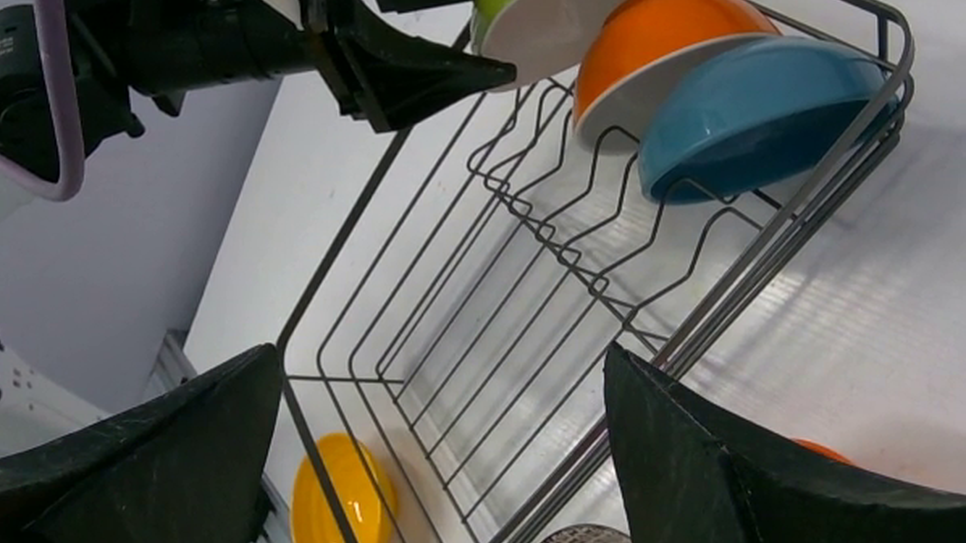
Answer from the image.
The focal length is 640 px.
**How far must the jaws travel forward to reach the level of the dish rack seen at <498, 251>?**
26.5 centimetres.

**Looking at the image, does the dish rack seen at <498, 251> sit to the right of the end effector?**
Yes.

